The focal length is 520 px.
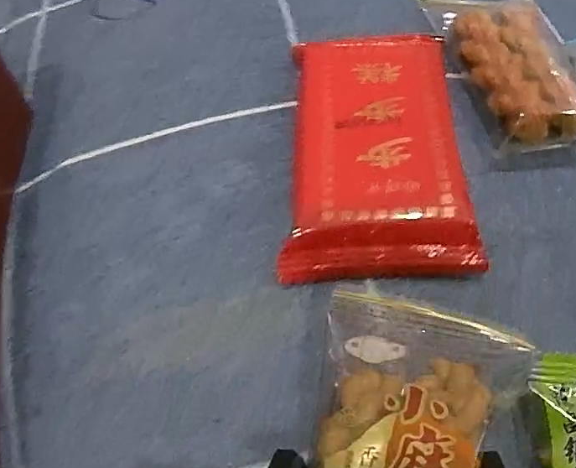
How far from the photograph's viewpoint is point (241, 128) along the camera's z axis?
0.191 meters

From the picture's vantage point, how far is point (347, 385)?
0.380 feet

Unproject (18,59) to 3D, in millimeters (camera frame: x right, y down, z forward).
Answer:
(-143, -95, 233)

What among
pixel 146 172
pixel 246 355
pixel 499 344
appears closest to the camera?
pixel 499 344

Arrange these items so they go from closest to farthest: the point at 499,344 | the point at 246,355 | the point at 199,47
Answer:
the point at 499,344
the point at 246,355
the point at 199,47

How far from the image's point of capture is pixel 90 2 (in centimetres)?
24.8

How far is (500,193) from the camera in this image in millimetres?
169

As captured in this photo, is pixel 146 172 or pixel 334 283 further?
pixel 146 172

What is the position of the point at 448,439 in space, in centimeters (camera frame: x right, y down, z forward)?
(3.3, 4.3, 9.8)

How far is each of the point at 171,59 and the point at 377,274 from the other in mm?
135

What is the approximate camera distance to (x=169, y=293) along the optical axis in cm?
16.1

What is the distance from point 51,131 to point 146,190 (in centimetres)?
6.3

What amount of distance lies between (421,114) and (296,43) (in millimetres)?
75

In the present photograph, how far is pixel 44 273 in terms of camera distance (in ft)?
0.557

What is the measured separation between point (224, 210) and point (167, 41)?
101 millimetres

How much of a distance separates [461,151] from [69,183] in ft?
0.483

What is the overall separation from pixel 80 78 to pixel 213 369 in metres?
0.151

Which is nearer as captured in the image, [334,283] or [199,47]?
[334,283]

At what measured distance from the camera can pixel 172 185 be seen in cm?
18.1

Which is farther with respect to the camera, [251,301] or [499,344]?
[251,301]

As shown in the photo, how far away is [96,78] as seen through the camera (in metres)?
0.215

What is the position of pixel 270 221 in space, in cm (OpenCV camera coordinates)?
(-0.6, -0.4, 17.0)

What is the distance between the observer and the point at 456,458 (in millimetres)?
95
